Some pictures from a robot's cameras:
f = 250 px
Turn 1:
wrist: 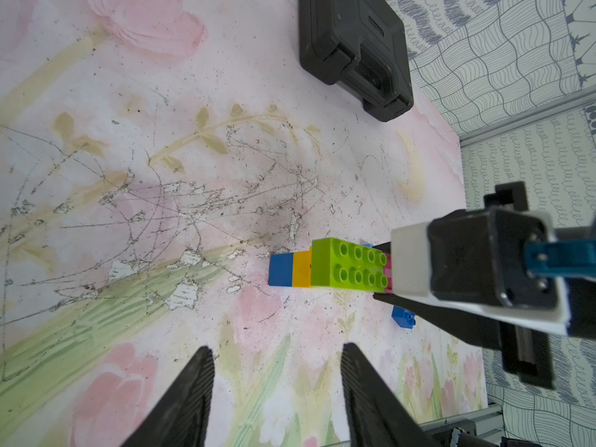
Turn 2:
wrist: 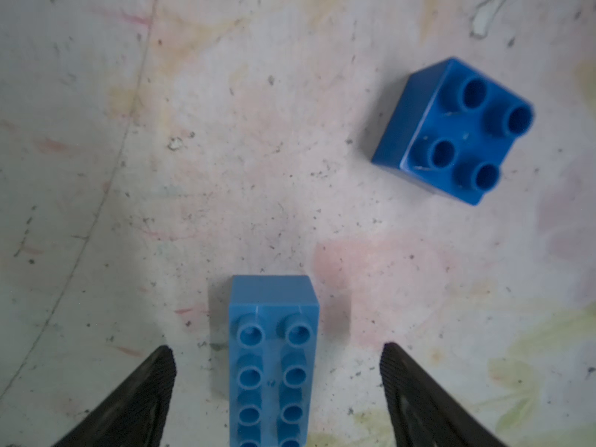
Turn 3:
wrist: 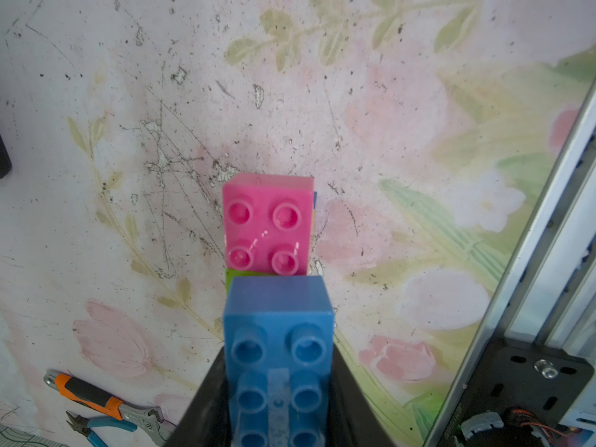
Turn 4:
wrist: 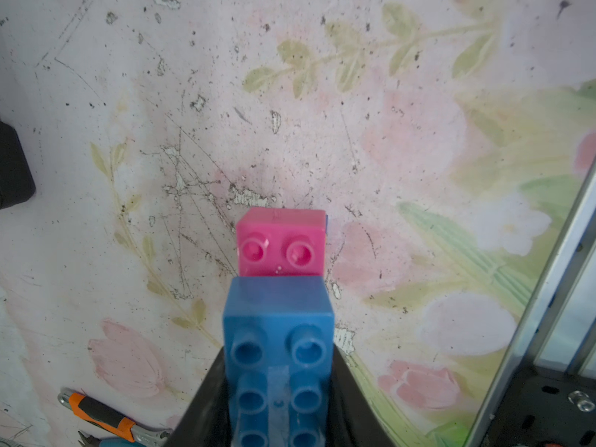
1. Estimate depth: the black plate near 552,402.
21.3cm
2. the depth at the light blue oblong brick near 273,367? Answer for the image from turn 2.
9.2cm
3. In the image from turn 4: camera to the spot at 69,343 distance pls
30.0cm
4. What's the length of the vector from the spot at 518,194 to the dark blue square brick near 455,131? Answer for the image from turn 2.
5.6cm
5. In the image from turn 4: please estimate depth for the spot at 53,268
26.5cm
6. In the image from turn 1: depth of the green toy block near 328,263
17.5cm
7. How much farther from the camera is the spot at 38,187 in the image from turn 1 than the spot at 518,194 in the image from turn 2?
4.8cm
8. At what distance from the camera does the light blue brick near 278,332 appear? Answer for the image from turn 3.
7.1cm
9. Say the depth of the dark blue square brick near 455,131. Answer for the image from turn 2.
7.9cm
